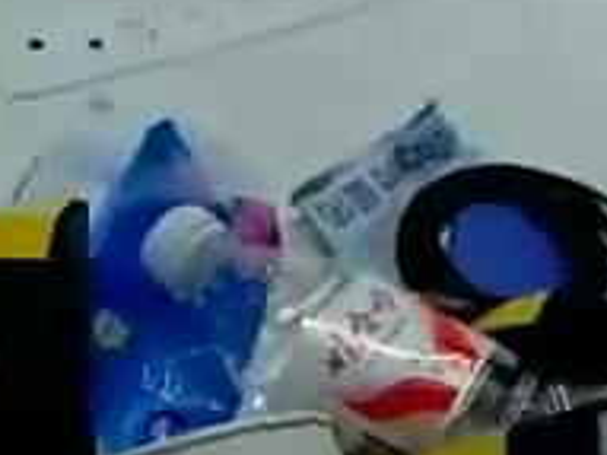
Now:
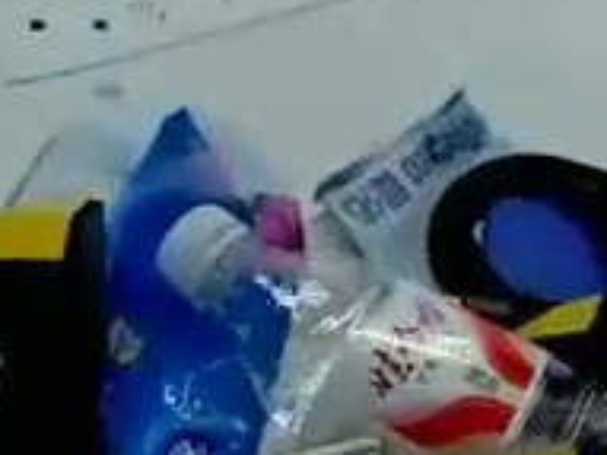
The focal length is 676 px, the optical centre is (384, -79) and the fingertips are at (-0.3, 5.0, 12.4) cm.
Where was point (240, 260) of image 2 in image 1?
[217, 254]
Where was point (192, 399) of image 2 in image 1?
[173, 382]
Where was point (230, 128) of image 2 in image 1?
[212, 138]
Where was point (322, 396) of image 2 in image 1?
[283, 375]
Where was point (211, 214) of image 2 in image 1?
[191, 213]
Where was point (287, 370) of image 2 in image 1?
[259, 356]
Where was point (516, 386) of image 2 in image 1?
[460, 370]
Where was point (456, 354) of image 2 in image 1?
[405, 340]
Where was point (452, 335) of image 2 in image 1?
[404, 323]
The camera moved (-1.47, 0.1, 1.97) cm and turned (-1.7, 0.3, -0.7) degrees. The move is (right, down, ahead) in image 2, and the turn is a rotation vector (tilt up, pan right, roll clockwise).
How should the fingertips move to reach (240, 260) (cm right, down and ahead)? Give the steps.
Match in image 1: (217, 254)
Lens distortion: too large to triangulate
Depth: about 18.3 cm
Right of the camera: about -4.4 cm
Down from the camera: about 10.3 cm
Offset = (right, down, depth) - fingertips = (-4.4, 10.3, 18.3) - (-0.3, 5.0, 12.4) = (-4.1, 5.3, 5.9) cm
Between the fingers? no
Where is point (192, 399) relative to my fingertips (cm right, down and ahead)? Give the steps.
Match in image 1: (173, 382)
Lens distortion: noticeable, but triangulation still works here
Without the rotation = (173, 382) rotated by (1.7, -0.3, 0.7) degrees = (168, 351)
Shift in y = 351 - 399 = -48 px
Pixels from centre = 351 - (-79) = 430 px
Depth = (focal length * move down - pixels from centre * move ahead) / shift = (676 * 0.1 - 430 * 1.97) / (-48) = (67.6 - 847.1) / (-48) = -779.5 / (-48) = 16.2 cm
Right of the camera: about -5.9 cm
Down from the camera: about 14.6 cm
Offset = (right, down, depth) - fingertips = (-5.9, 14.6, 16.2) - (-0.3, 5.0, 12.4) = (-5.6, 9.6, 3.8) cm
Between the fingers? no
